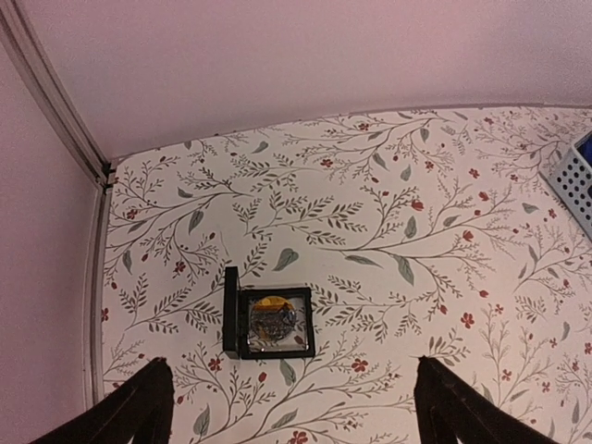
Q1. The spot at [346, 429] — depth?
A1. 9.5 in.

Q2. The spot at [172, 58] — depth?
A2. 13.3 in.

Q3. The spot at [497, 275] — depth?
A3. 12.4 in.

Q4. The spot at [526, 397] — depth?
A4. 9.3 in.

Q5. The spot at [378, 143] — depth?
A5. 16.6 in.

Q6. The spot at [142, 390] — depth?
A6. 2.8 in.

